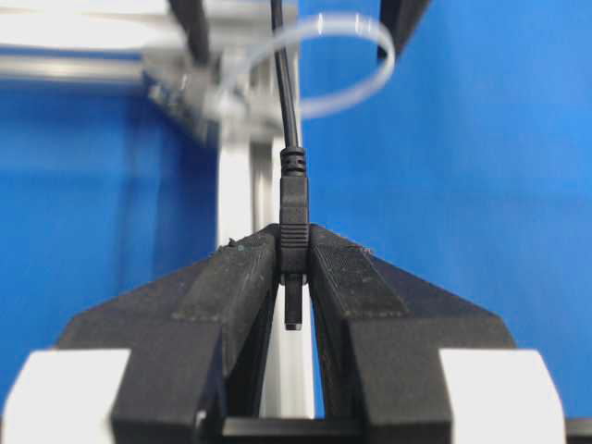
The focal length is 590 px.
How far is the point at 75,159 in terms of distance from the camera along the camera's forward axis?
0.224 m

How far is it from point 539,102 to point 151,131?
17.3cm

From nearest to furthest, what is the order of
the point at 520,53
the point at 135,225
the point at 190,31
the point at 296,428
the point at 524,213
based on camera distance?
the point at 296,428
the point at 190,31
the point at 135,225
the point at 524,213
the point at 520,53

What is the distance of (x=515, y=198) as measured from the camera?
0.242 m

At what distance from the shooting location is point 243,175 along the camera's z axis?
0.203 meters

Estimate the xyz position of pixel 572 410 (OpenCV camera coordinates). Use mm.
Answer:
(101, 68, 206)

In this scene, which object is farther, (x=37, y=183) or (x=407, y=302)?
(x=37, y=183)

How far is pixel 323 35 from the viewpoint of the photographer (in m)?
0.267

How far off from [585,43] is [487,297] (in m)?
0.151

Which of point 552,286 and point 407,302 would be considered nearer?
point 407,302

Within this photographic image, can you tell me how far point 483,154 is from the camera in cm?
25.0

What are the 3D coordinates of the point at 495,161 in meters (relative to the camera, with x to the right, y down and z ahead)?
(0.089, -0.024, 0.249)

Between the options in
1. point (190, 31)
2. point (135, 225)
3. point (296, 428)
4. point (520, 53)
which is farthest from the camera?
point (520, 53)

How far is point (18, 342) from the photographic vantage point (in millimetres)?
193

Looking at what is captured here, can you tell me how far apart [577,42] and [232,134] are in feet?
0.621

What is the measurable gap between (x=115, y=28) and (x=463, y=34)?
0.160m

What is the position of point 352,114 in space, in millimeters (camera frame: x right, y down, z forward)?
(28, -44, 250)

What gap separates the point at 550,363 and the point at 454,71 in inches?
5.23

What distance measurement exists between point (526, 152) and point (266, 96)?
0.394ft

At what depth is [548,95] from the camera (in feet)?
0.882

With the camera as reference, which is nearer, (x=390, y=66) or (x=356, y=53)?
(x=390, y=66)

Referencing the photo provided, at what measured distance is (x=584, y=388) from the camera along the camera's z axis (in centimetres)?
21.0

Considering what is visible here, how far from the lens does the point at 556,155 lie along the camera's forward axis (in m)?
0.254
